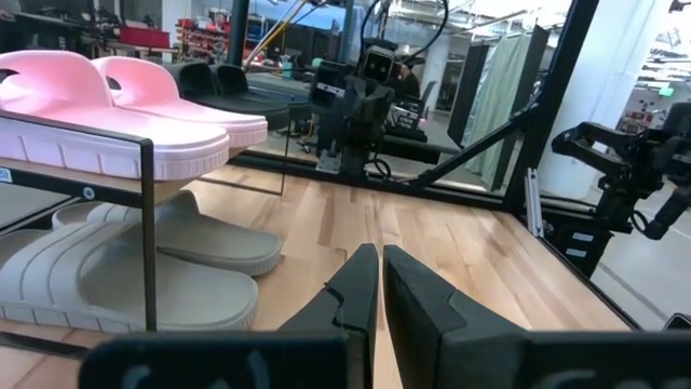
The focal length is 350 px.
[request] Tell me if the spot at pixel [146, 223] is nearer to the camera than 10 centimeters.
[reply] No
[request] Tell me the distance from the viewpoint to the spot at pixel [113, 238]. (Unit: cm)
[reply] Around 34.0 centimeters
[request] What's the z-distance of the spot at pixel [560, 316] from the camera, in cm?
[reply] Around 47.7 centimeters
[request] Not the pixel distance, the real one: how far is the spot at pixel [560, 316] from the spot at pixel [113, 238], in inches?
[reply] Around 21.8 inches
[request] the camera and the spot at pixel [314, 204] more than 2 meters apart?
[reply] No
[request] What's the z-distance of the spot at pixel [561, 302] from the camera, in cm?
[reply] Around 51.4 centimeters
